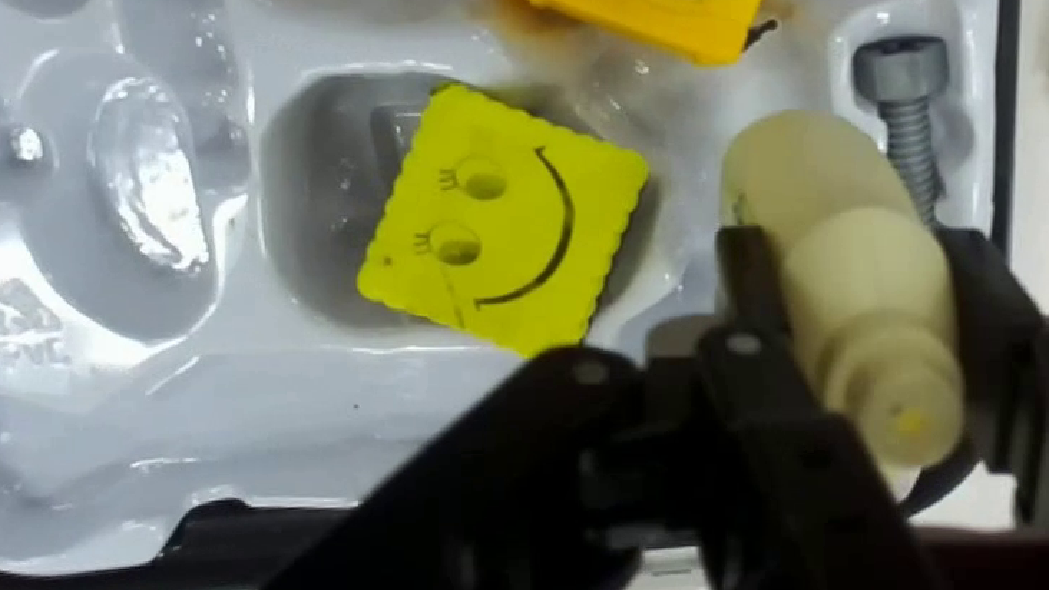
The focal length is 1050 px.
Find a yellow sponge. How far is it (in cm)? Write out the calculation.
Position in the image: (512, 201)
Opposite edges: (394, 184), (609, 267)
Apparent size = √((609 - 394)² + (267 - 184)²) = 230 px
Physical size ≈ 4.9 cm
Depth = focal length × physical size / apparent size = 1050 × 4.9 / 230 = 22.4 cm
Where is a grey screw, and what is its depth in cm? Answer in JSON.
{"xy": [900, 65], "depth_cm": 22.6}
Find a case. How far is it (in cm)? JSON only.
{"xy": [123, 0], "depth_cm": 21.9}
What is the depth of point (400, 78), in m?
0.228
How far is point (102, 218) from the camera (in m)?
0.241
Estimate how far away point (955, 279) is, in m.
0.158
